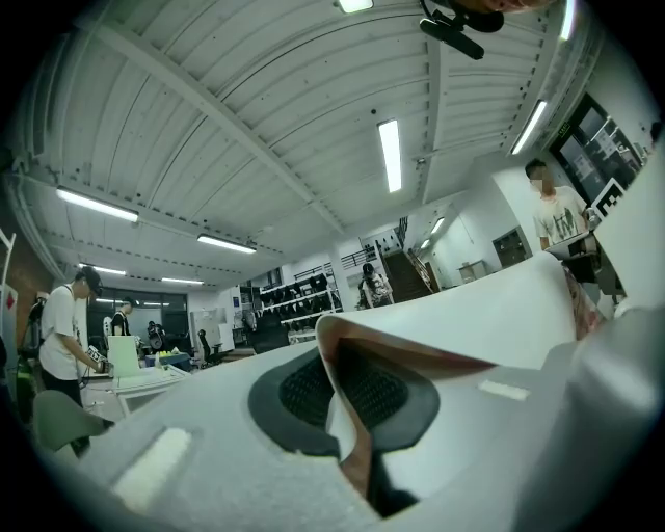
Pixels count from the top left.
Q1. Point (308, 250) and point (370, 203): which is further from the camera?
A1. That would be point (308, 250).

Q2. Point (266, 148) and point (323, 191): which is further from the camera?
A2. That would be point (323, 191).

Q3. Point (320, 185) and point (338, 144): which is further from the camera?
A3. That would be point (320, 185).

